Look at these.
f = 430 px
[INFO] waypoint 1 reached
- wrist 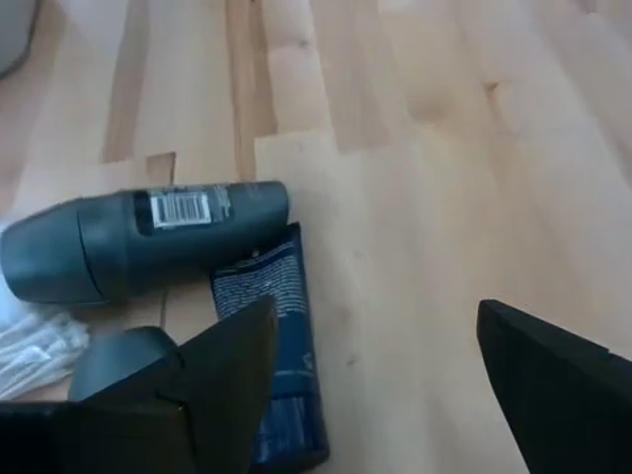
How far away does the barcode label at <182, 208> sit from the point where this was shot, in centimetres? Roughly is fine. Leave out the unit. 18
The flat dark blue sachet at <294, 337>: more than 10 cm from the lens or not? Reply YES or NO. YES
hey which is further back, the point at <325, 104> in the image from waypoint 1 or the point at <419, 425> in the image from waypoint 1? point at <325, 104> in the image from waypoint 1
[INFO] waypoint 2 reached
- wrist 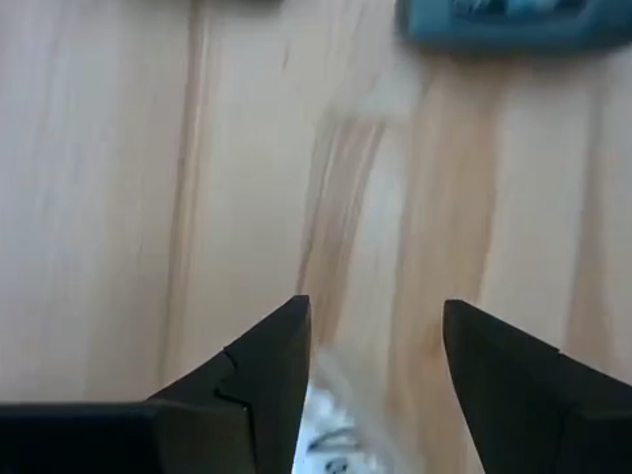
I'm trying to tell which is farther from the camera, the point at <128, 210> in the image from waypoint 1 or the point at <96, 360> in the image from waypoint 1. point at <128, 210> in the image from waypoint 1
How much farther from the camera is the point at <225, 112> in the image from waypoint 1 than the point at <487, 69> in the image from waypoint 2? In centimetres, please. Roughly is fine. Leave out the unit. 6
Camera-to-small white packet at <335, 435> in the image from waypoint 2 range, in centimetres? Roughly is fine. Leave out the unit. 18
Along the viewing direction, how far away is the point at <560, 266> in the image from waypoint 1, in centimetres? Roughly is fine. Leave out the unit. 18
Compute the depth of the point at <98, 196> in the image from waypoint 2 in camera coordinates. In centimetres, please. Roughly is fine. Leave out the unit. 18
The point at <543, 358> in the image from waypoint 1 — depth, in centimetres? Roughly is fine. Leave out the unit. 8
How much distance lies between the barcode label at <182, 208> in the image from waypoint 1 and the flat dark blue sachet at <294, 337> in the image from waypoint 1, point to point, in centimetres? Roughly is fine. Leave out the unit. 7
